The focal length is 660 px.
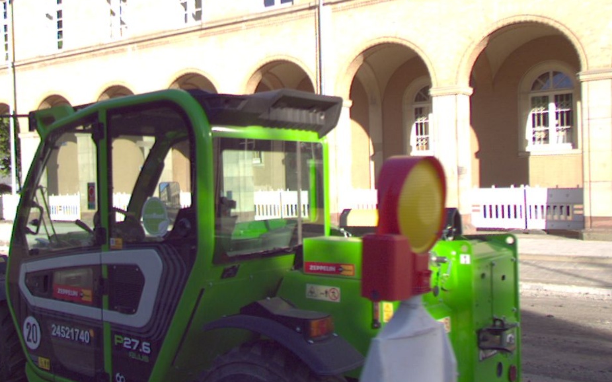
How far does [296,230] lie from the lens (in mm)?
3497

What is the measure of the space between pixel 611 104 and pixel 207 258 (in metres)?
12.5

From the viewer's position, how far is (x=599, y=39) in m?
14.7

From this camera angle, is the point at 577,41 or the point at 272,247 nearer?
the point at 272,247

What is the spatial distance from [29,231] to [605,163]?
1329 cm

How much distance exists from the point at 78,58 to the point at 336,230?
20365 mm

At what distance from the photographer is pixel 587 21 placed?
1475 centimetres

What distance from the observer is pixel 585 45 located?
17.8 meters

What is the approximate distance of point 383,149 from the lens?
1434mm

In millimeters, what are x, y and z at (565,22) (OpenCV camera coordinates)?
(5262, -3424, 14921)

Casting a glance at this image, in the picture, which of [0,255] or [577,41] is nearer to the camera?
[0,255]

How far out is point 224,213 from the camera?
3.50m

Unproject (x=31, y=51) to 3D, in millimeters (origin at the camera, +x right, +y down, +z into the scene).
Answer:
(-10109, -5012, 22938)

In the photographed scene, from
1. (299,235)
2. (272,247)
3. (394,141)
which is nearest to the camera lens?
(394,141)

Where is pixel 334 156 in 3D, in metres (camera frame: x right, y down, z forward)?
(0.14, -0.18, 3.65)

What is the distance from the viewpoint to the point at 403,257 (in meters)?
2.94

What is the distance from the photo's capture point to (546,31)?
708 inches

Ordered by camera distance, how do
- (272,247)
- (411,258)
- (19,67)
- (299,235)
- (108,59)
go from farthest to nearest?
(19,67), (108,59), (299,235), (272,247), (411,258)

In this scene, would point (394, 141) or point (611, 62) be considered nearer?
point (394, 141)

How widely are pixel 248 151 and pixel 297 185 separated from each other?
0.42 m

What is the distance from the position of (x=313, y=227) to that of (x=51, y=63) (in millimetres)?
21484

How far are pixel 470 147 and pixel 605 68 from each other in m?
14.5

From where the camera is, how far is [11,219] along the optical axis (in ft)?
12.4
